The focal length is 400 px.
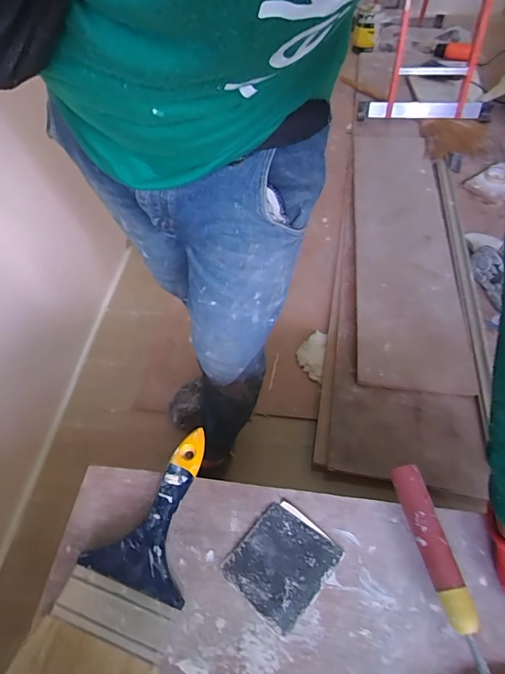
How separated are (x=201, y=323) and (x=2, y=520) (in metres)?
0.75

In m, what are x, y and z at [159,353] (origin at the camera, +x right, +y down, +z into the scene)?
(-0.292, 0.052, 1.249)

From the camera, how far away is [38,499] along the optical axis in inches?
40.03

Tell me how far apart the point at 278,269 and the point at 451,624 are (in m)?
0.39

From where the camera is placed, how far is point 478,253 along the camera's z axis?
1.27m

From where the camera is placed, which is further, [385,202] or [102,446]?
[385,202]

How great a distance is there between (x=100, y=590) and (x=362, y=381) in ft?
2.94

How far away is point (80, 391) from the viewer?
1.20 m

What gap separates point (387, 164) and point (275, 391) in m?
1.15

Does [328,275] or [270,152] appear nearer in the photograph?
[270,152]

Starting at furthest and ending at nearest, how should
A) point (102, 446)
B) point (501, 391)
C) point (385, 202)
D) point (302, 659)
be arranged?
point (385, 202) > point (102, 446) > point (302, 659) > point (501, 391)

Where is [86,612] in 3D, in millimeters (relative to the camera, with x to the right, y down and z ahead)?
(-131, 217, 312)

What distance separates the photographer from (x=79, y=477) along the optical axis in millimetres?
1052

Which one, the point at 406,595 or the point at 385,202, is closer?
the point at 406,595

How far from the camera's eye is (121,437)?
1103 millimetres

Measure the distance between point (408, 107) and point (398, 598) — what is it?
2.10 metres

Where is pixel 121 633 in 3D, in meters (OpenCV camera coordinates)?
(-0.100, 0.228, 0.304)

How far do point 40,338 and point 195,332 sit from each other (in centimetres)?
64.8

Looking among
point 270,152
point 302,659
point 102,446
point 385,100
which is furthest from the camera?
point 385,100

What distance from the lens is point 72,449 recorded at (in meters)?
1.10

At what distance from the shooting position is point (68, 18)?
232mm

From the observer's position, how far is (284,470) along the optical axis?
105.1cm

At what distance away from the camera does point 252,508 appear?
0.37m
